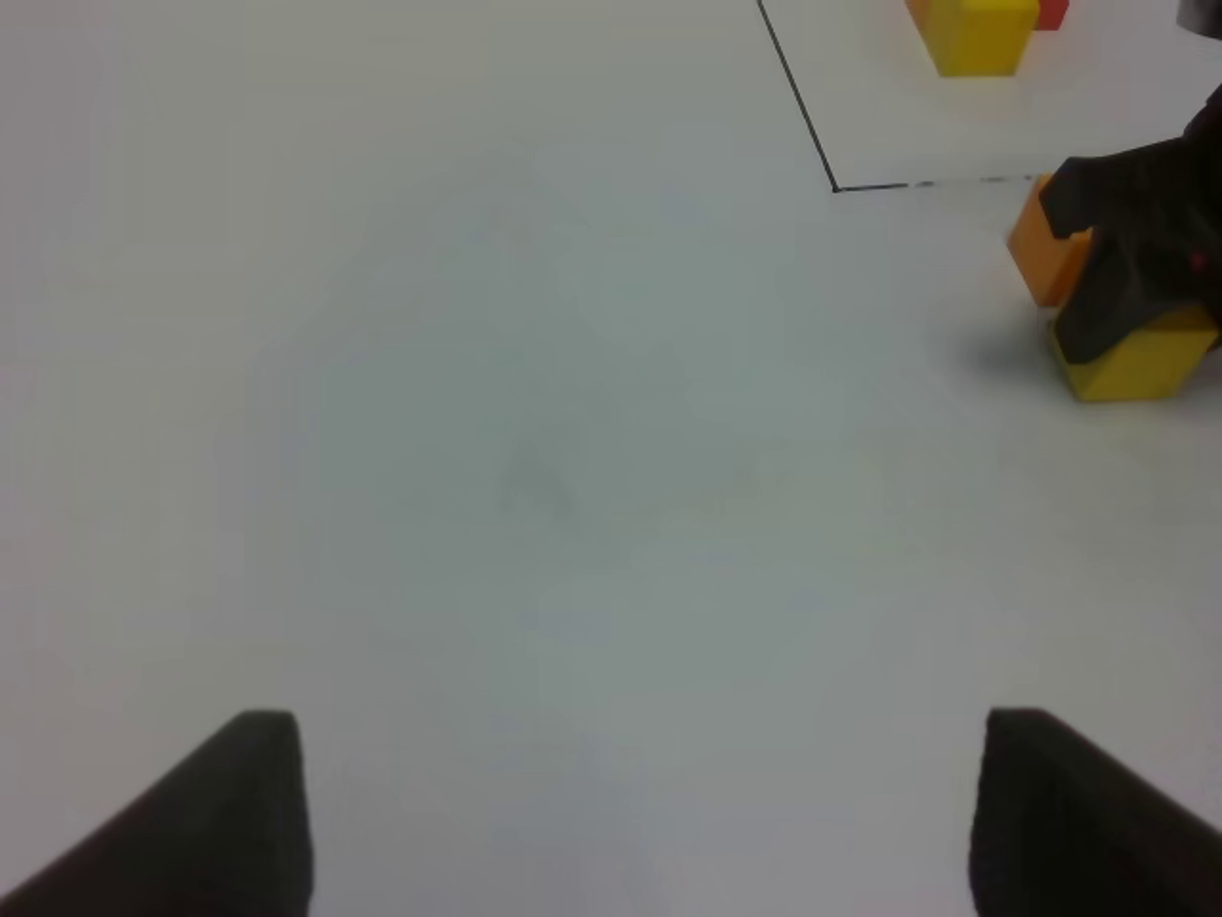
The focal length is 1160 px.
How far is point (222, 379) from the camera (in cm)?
46.1
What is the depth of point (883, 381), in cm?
47.4
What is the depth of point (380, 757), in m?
0.37
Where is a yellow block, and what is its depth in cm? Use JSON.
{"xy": [974, 37], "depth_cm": 58.4}
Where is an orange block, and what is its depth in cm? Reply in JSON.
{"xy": [1051, 262], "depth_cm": 49.4}
